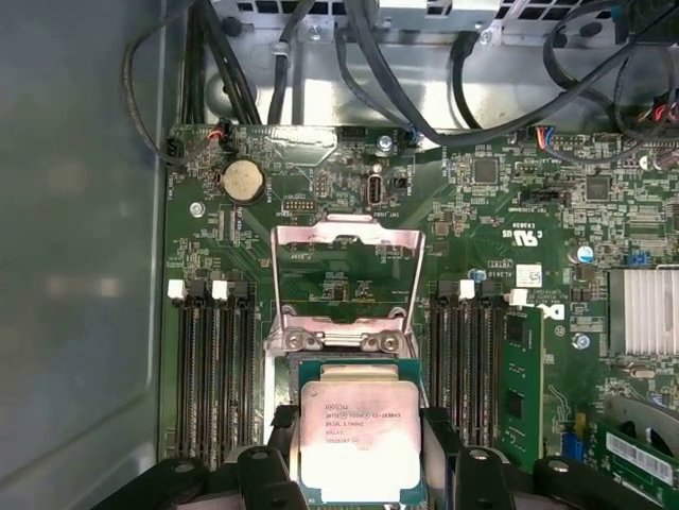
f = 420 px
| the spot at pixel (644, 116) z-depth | 213 millimetres |
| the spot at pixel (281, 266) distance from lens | 212 millimetres |
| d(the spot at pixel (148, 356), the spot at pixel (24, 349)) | 84 millimetres |
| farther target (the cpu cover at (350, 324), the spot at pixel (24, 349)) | The cpu cover at (350, 324) |
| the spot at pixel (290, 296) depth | 212 millimetres |
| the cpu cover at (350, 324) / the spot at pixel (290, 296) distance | 34 millimetres |
